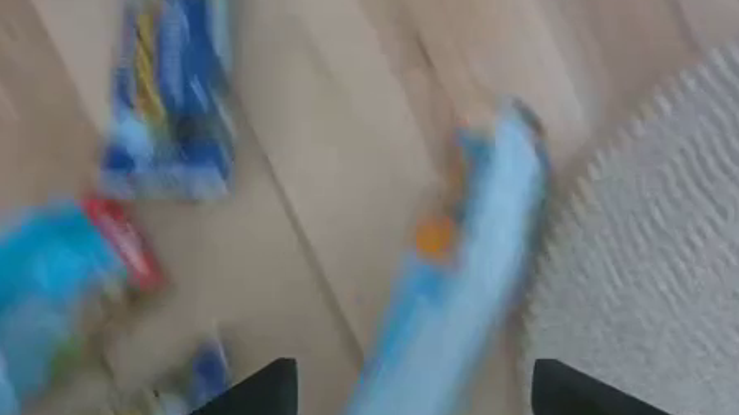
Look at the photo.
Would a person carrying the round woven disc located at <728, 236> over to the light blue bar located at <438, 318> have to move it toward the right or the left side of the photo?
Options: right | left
left

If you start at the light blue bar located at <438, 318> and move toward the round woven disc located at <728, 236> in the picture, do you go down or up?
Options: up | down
up

